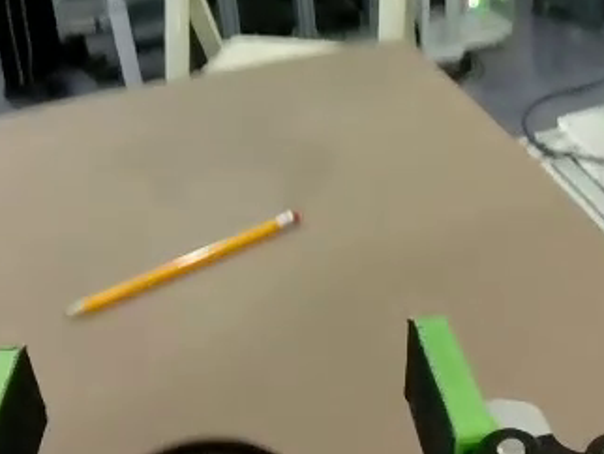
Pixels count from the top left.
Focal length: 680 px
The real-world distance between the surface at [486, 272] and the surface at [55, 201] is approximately 0.347 m.
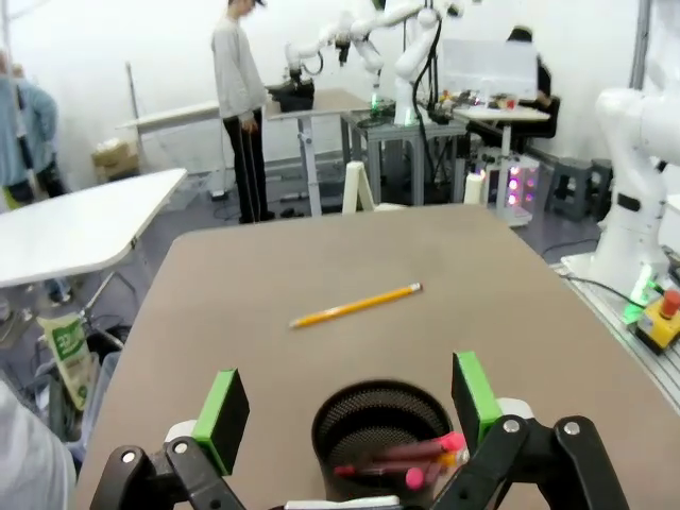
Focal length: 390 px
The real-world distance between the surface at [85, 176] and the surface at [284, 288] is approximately 4.314 m.
